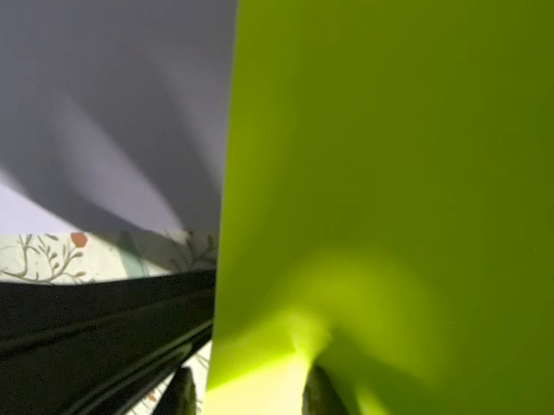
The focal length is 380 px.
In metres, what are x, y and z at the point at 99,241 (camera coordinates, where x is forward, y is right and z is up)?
(0.115, -0.055, -0.009)

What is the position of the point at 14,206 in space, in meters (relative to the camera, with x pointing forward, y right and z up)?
(0.129, -0.094, 0.000)

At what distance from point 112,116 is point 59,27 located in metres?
0.020

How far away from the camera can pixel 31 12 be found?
77 mm

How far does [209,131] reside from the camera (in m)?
0.074

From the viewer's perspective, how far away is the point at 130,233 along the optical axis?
0.105 meters

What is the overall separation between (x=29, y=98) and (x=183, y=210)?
5.1 centimetres

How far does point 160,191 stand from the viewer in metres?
0.090

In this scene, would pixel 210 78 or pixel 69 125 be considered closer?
pixel 210 78

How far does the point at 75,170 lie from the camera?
0.101 m

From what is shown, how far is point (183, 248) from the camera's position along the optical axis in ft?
0.322

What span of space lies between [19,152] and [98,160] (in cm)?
3.6

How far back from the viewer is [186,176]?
8.3cm

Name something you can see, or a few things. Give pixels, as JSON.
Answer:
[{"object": "green sheet", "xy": [518, 106]}]

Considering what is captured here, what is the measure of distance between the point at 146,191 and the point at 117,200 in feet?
0.045

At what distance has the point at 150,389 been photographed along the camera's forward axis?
3.00 inches
